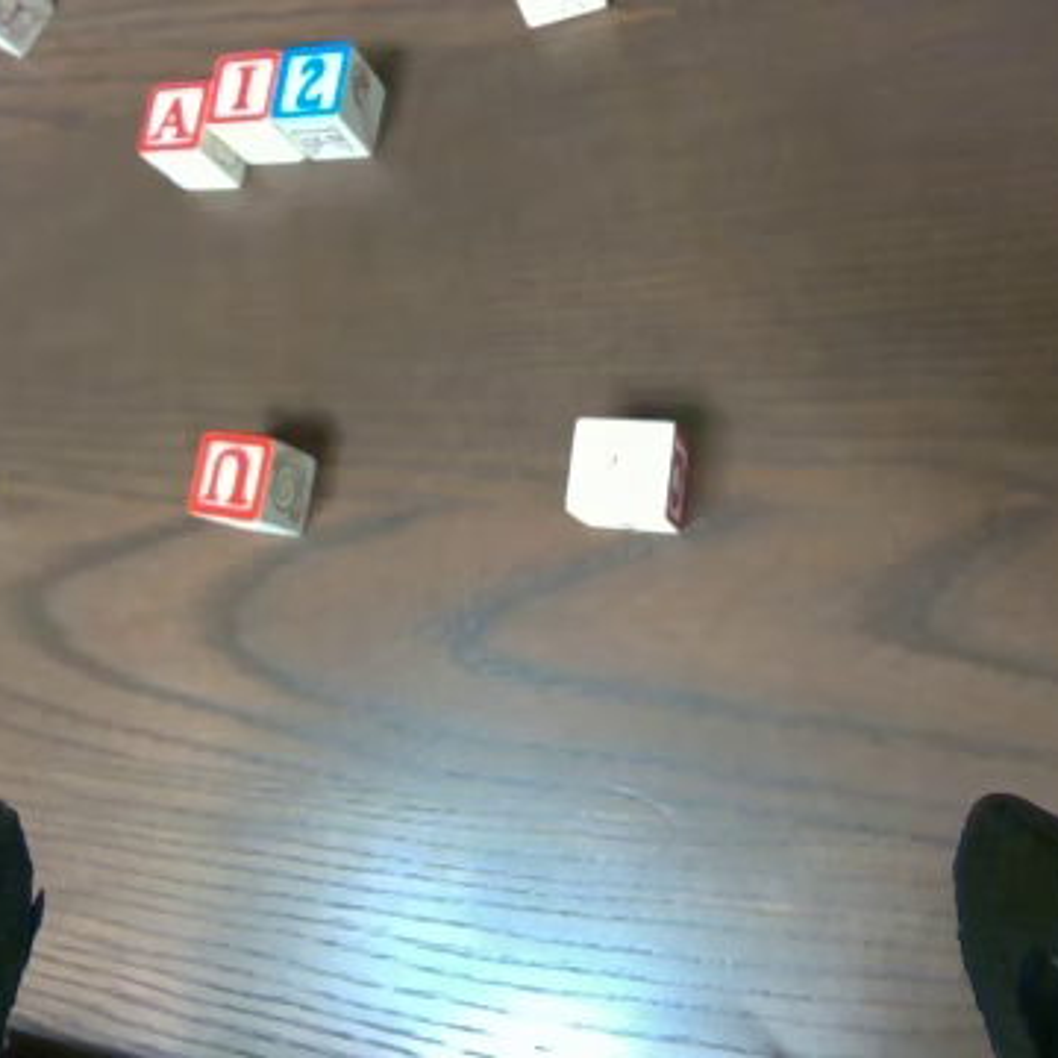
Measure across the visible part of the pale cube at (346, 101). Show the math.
Actual size ≈ 3.9 cm
Opposite edges: (280, 101), (383, 101)
Apparent size = 383 - 280 = 103 px
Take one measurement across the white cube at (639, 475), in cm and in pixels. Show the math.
Actual size ≈ 3.4 cm
Opposite edges: (570, 471), (684, 478)
Apparent size = sqrt((684 - 570)^2 + (478 - 471)^2) = 114 px
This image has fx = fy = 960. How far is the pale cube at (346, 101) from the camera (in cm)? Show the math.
Distance = focal length * actual size / apparent size = 960 * 3.9 / 103 = 36.3 cm
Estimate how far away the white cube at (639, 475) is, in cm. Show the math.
Distance = focal length * actual size / apparent size = 960 * 3.4 / 114 = 28.6 cm
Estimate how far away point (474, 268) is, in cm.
34.5
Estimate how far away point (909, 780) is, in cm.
26.8
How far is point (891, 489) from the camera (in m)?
0.28
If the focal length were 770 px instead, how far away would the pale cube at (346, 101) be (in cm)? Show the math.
Distance = focal length * actual size / apparent size = 770 * 3.9 / 103 = 29.2 cm
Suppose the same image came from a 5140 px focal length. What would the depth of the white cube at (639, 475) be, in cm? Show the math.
Distance = focal length * actual size / apparent size = 5140 * 3.4 / 114 = 153.3 cm
